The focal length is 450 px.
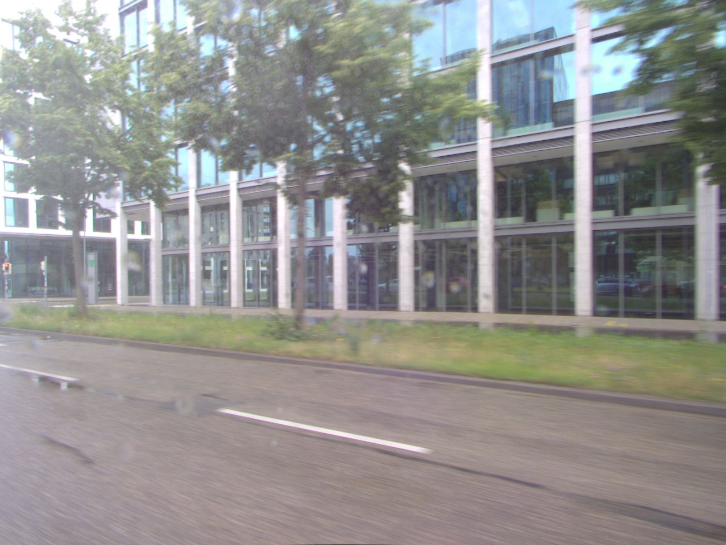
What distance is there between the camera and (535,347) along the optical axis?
10189 mm

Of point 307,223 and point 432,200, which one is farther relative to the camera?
point 432,200

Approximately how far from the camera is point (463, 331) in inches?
506

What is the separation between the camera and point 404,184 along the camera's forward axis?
11.2m

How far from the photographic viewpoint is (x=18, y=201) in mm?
44047

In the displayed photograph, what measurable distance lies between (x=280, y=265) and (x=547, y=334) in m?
16.3

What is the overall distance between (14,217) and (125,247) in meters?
21.0

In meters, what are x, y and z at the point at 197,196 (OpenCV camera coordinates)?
(-10.85, -4.76, 28.70)

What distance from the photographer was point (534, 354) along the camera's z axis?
360 inches

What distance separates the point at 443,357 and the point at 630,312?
46.0 ft

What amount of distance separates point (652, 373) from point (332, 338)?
6493mm

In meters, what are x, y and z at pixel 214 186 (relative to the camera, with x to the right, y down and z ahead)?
(-9.36, -5.19, 27.82)

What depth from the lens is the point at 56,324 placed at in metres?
13.6

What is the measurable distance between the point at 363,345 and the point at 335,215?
47.3 ft

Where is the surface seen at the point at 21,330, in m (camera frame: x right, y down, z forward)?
(-11.10, 1.80, 13.91)

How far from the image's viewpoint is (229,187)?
27.2 metres

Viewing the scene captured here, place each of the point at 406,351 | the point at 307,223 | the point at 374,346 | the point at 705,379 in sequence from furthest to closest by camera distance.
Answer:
1. the point at 307,223
2. the point at 374,346
3. the point at 406,351
4. the point at 705,379

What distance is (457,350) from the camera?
9801 millimetres

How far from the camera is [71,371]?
7513 millimetres

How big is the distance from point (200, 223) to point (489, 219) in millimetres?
18711

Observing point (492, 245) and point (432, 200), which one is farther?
point (432, 200)

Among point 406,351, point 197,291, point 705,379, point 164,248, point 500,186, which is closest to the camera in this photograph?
point 705,379

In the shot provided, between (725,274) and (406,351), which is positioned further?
(725,274)
